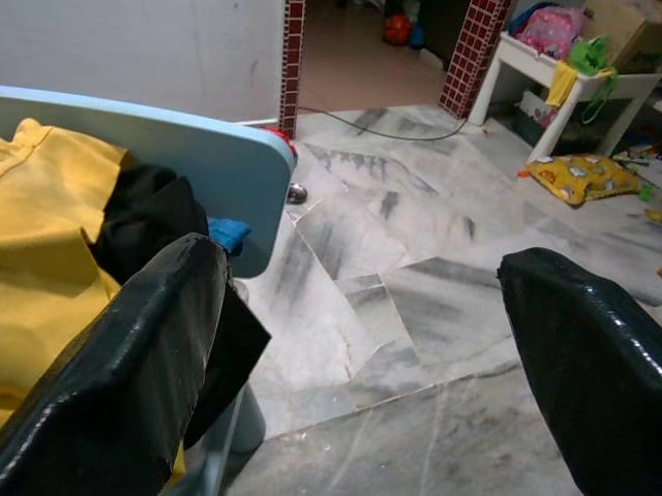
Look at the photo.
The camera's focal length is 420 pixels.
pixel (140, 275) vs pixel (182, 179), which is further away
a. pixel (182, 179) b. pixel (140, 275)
a. pixel (182, 179)
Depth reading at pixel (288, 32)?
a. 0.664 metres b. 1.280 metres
b. 1.280 metres
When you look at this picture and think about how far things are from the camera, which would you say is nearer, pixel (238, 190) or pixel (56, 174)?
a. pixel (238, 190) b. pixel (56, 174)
b. pixel (56, 174)
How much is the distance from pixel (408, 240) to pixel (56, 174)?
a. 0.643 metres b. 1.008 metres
b. 1.008 metres
